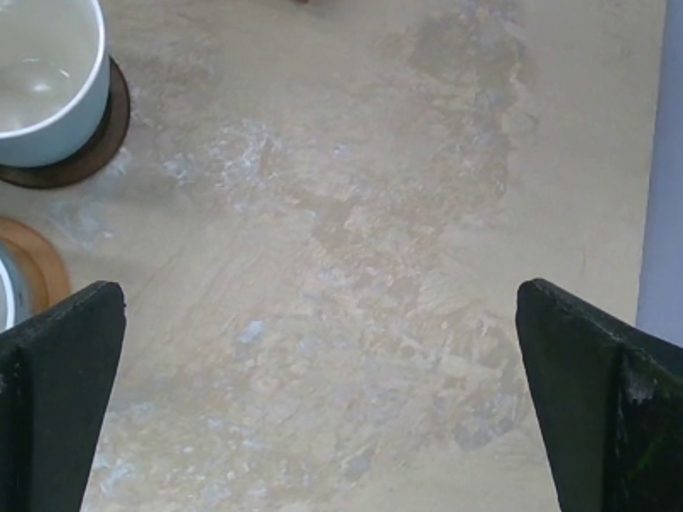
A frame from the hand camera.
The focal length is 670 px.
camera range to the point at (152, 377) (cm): 35.5
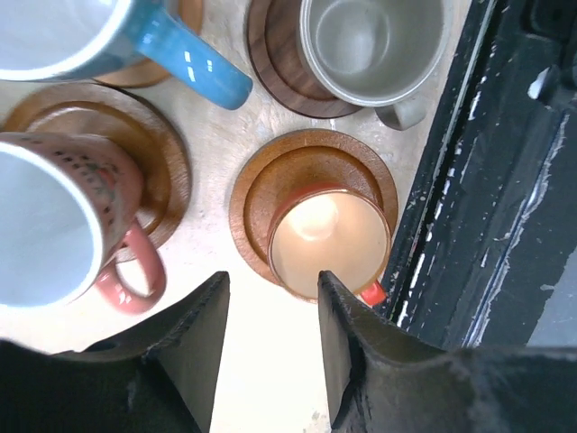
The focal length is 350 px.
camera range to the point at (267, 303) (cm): 25.8
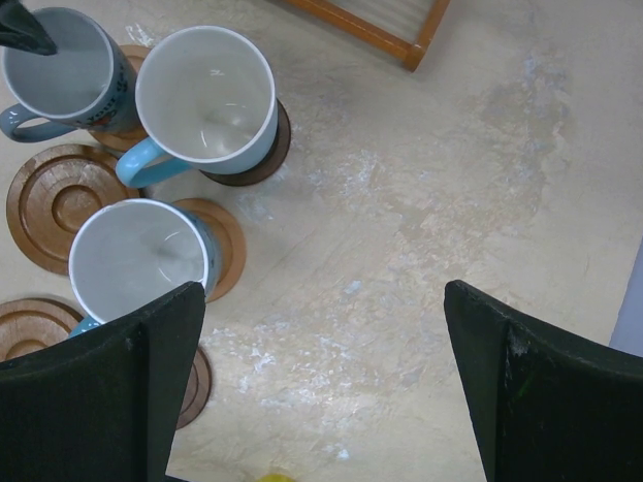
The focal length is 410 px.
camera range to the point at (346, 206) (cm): 35.7
